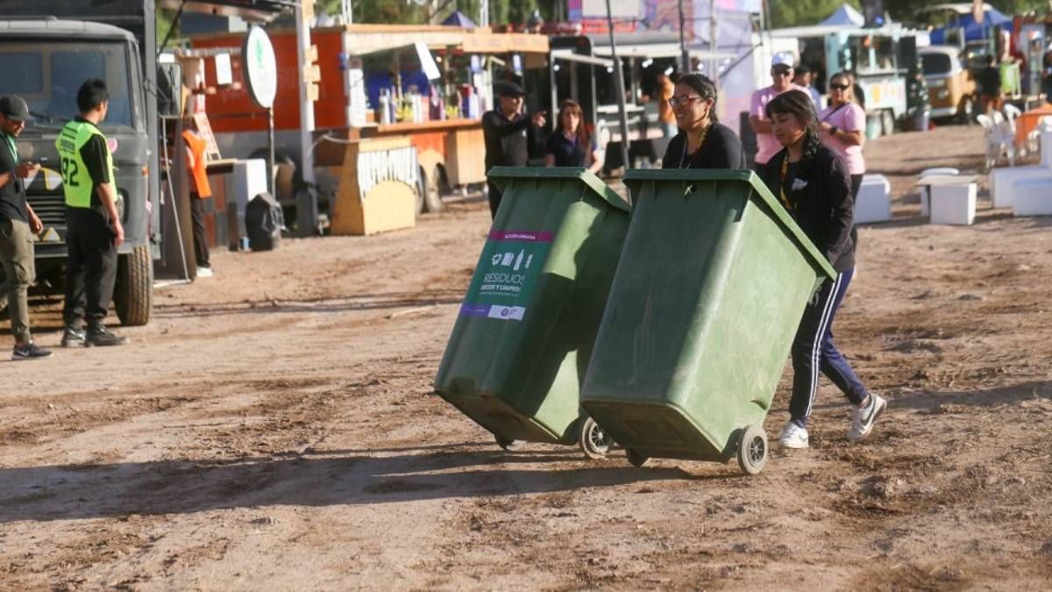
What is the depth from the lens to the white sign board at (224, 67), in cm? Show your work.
Edge pixels: (222, 52), (225, 85)
Actual size across the view ≈ 40.5 cm
Apparent size = sqrt((225 - 222)^2 + (85 - 52)^2) = 33 px
Focal length ≈ 1680 px
Depth = focal length * actual size / apparent size = 1680 * 40.5 / 33 = 2061.8 cm
